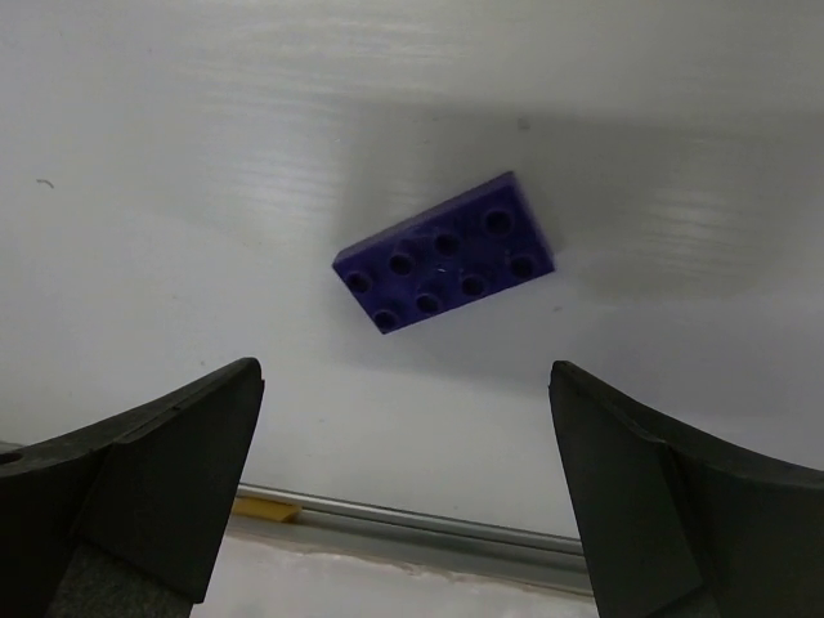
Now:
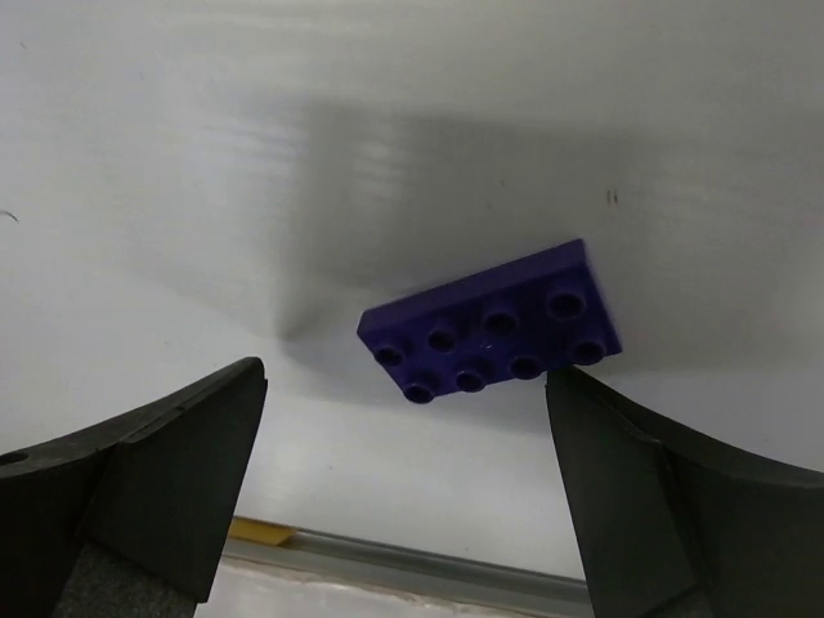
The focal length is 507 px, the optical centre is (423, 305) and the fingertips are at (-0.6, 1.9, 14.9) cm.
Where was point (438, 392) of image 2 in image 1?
[403, 318]
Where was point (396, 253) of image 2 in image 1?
[362, 189]
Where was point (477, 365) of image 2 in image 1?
[432, 287]
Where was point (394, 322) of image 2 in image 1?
[360, 248]
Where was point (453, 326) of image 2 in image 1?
[410, 251]
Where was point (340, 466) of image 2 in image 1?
[331, 418]
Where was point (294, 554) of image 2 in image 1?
[297, 529]
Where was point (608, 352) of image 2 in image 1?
[541, 269]
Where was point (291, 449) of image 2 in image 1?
[284, 407]
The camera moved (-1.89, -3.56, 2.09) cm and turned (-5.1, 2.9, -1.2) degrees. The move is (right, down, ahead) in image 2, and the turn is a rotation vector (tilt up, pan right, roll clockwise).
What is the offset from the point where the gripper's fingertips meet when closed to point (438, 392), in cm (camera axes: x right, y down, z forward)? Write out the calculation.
Same point in image 1: (403, 318)
Lens distortion: small
With the camera's turn undone = (403, 318) rotated by (5.1, -2.9, 1.2) degrees = (377, 272)
Disparity in y = 272 − 392 = -120 px
Pixels from centre = 272 − 305 = -33 px
Depth = (focal length × move down − pixels from centre × move ahead) / disparity = (507 × (-3.56) − (-33) × 2.09) / (-120) = (-1804.92 − (-68.97)) / (-120) = -1735.95 / (-120) = 14.5 cm
Right of the camera = (x − centre x) × depth / focal length = (438 − 423) × 14.5 / 507 = 0.4 cm
Down from the camera = (y − centre y) × depth / focal length = (392 − 305) × 14.5 / 507 = 2.5 cm
Offset = (right, down, depth) − fingertips = (0.4, 2.5, 14.5) − (-0.6, 1.9, 14.9) = (1.0, 0.6, -0.4) cm
Between the fingers? yes
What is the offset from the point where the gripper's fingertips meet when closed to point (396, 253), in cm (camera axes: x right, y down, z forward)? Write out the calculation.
Same point in image 1: (362, 189)
Lens distortion: small
With the camera's turn undone = (362, 189) rotated by (5.1, -2.9, 1.2) degrees = (337, 138)
Disparity in y = 138 − 253 = -115 px
Pixels from centre = 138 − 305 = -167 px
Depth = (focal length × move down − pixels from centre × move ahead) / disparity = (507 × (-3.56) − (-167) × 2.09) / (-115) = (-1804.92 − (-349.03)) / (-115) = -1455.89 / (-115) = 12.7 cm
Right of the camera = (x − centre x) × depth / focal length = (396 − 423) × 12.7 / 507 = -0.7 cm
Down from the camera = (y − centre y) × depth / focal length = (253 − 305) × 12.7 / 507 = -1.3 cm
Offset = (right, down, depth) − fingertips = (-0.7, -1.3, 12.7) − (-0.6, 1.9, 14.9) = (-0.1, -3.2, -2.2) cm
Between the fingers? no
